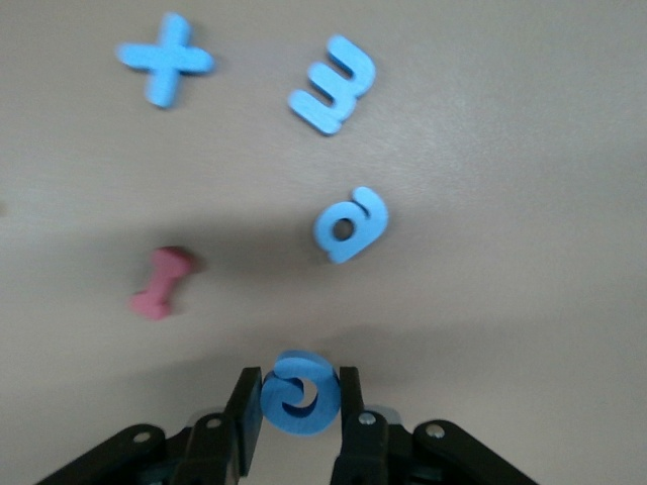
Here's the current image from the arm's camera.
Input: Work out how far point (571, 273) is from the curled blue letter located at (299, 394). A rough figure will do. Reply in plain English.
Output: My estimate is 14 cm.
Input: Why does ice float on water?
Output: Ice is less dense than liquid water because its molecules spread out as it freezes.
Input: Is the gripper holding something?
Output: Yes, a curled piece
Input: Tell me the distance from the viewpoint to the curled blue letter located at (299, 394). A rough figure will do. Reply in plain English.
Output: The depth is 15 cm.
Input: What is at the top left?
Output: A blue plus or cross shape
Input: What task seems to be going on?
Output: Picking up small toy pieces
